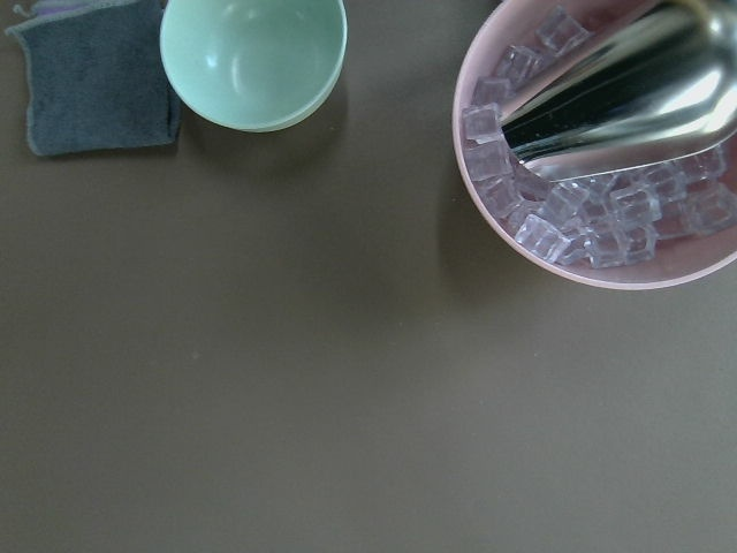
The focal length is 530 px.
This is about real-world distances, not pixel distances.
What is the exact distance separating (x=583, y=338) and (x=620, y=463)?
94 mm

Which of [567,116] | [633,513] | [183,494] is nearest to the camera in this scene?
[567,116]

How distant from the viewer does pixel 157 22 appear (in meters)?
0.432

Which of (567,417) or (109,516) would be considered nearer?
(567,417)

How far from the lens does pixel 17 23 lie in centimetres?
45.0

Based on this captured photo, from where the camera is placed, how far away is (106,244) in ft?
1.424

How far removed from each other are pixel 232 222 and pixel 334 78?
13.8 centimetres

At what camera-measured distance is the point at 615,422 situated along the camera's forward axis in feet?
1.276

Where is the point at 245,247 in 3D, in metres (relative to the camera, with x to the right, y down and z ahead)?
(-0.098, -0.022, 0.422)

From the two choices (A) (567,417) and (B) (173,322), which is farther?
(B) (173,322)

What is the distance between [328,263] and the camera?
415mm

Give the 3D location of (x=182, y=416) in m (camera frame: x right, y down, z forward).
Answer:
(-0.148, 0.112, 0.421)

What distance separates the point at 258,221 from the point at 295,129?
0.079 meters

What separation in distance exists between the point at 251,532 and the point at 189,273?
20.8cm

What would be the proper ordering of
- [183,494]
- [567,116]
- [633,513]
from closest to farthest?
[567,116], [633,513], [183,494]

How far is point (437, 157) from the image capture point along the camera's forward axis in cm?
41.0

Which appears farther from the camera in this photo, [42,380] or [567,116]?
[42,380]

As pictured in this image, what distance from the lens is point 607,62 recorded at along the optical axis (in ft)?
1.003

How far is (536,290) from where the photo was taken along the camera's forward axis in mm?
398

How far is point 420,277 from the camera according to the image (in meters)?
0.407

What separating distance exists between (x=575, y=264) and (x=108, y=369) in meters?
0.364

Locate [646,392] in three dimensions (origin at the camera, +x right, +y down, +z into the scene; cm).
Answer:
(20.2, 8.6, 38.8)

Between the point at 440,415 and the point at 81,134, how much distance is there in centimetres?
36.2
